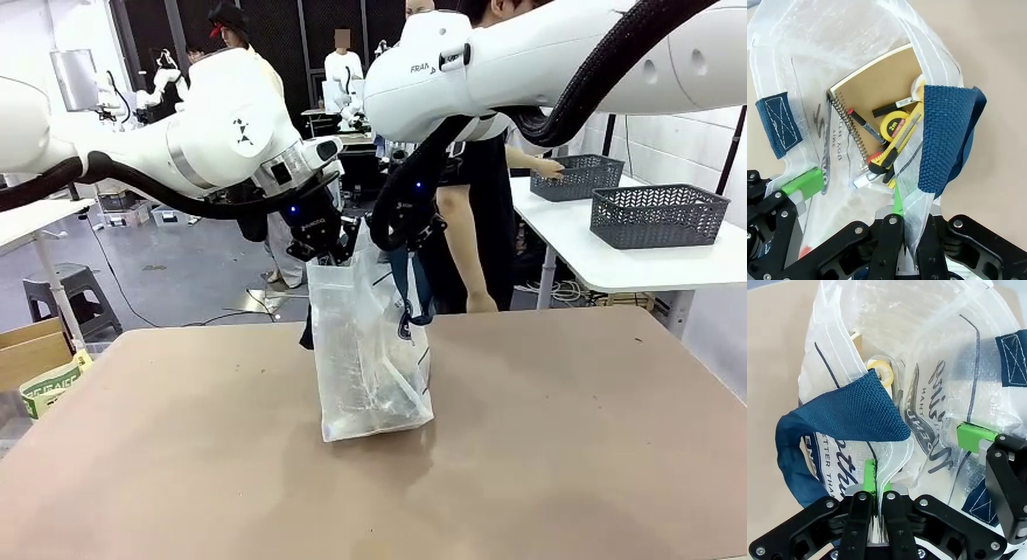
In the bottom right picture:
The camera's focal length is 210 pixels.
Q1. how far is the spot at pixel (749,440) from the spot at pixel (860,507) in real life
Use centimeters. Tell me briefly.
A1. Straight-line distance, the spot at pixel (860,507) to the spot at pixel (749,440): 31.1 centimetres.

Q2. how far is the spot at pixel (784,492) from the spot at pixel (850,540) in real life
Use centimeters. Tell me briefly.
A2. Straight-line distance, the spot at pixel (850,540) to the spot at pixel (784,492): 33.9 centimetres.

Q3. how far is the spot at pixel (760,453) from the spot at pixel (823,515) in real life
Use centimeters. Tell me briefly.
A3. Straight-line distance, the spot at pixel (823,515) to the spot at pixel (760,453): 30.2 centimetres.

